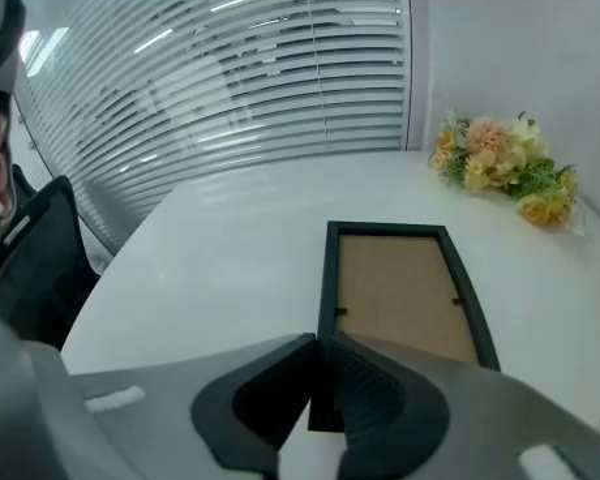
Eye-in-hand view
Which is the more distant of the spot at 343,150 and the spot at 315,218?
spot at 343,150

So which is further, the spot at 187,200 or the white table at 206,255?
spot at 187,200

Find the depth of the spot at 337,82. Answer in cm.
28.4

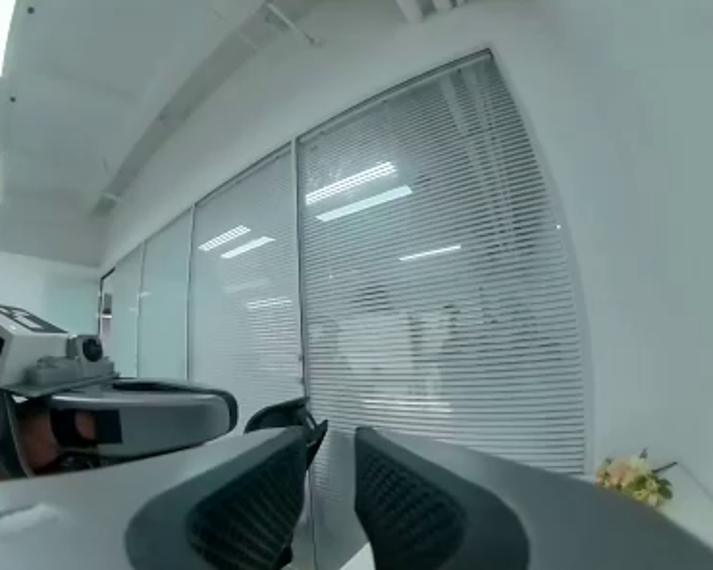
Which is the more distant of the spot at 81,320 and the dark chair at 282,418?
spot at 81,320

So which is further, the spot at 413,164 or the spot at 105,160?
spot at 105,160

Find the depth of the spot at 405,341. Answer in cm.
111.4

